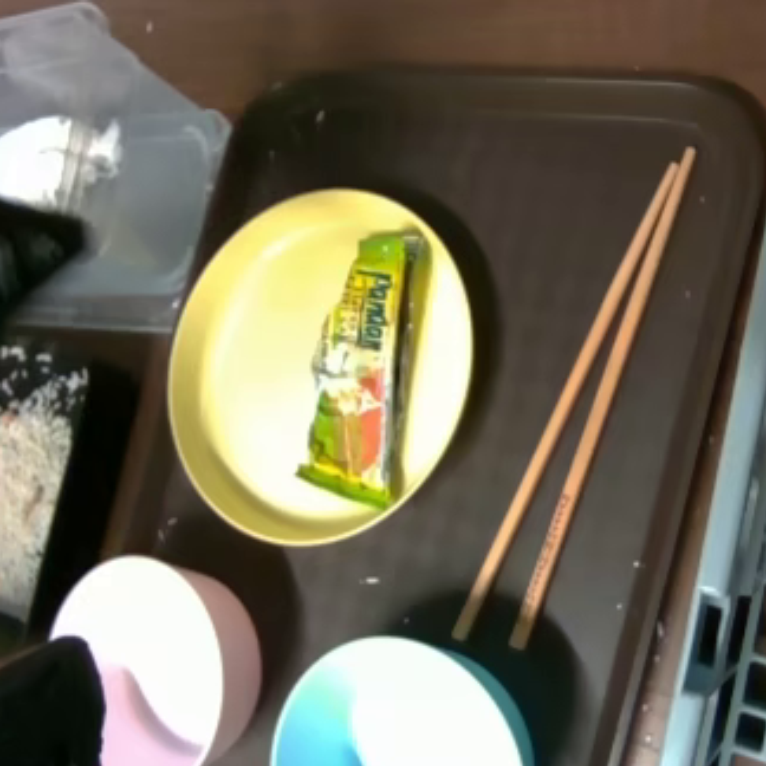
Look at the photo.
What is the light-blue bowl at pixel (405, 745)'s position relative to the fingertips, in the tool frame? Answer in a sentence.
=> Travel 2.8 centimeters to the left, 21.4 centimeters down and 19.0 centimeters forward.
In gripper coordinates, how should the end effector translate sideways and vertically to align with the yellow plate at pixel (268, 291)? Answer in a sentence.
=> To center the yellow plate at pixel (268, 291) on the tool axis, the gripper moves 11.2 centimeters to the left and 4.1 centimeters down.
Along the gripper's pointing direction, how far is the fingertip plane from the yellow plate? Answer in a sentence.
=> That'd be 34.9 centimeters.
